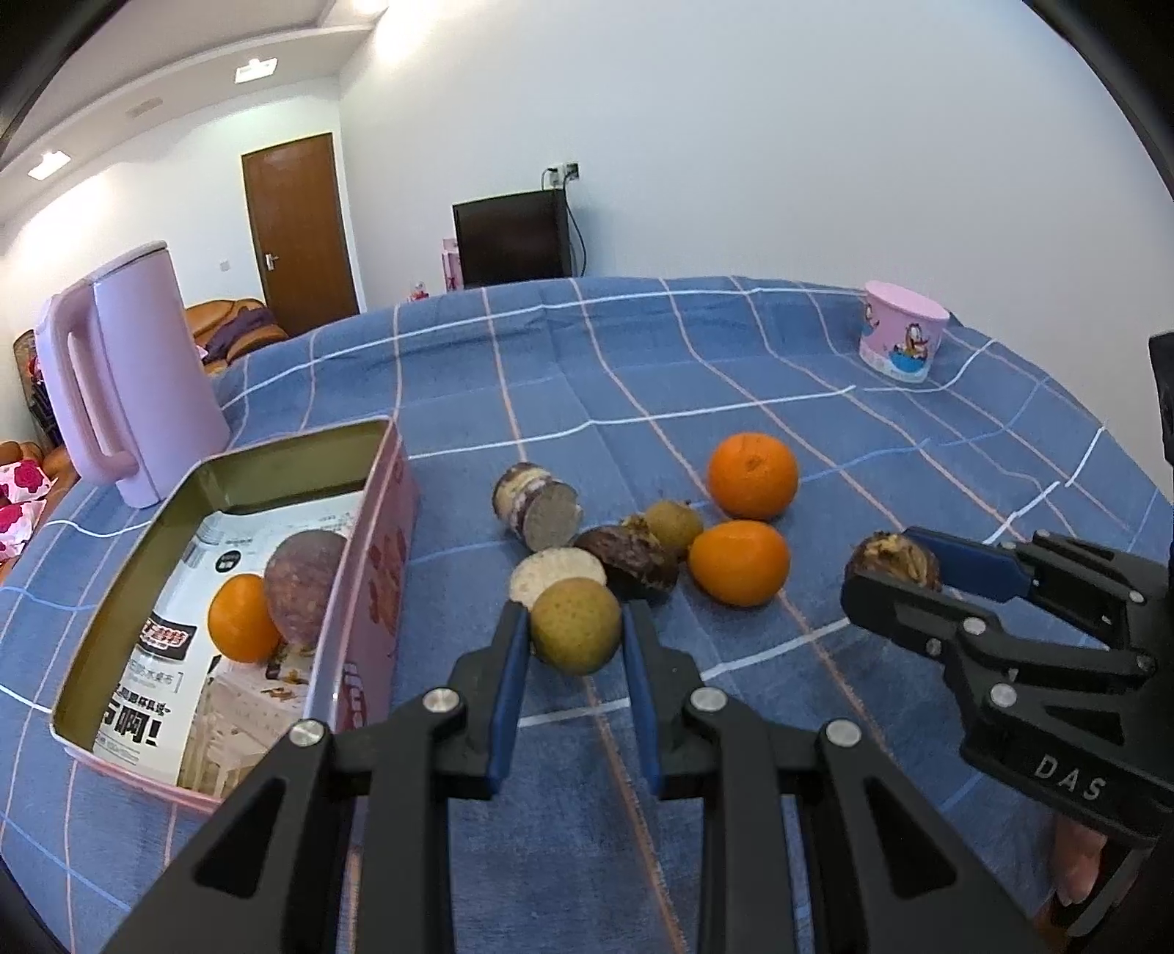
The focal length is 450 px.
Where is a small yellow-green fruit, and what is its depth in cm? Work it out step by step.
Location: (577, 614)
Endpoints: (575, 578), (575, 674)
Size in the image = 674 - 578 = 96 px
Physical size: about 2.6 cm
Distance from the camera = focal length * physical size / size in the image = 450 * 2.6 / 96 = 12.2 cm
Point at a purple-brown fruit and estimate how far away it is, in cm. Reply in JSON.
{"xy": [303, 568], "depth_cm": 13.5}
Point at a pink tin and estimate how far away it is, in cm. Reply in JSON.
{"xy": [902, 332], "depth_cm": 33.5}
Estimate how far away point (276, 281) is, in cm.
301.1
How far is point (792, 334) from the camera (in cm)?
41.5
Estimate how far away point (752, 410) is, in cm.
30.3
